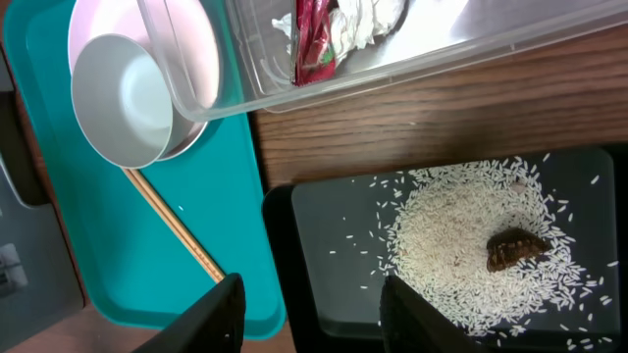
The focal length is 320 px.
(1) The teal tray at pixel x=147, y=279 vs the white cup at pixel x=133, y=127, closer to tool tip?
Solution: The white cup is nearer.
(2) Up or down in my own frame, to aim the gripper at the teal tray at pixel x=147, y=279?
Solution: Go down.
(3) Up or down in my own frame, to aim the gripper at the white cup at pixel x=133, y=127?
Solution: You'd move down.
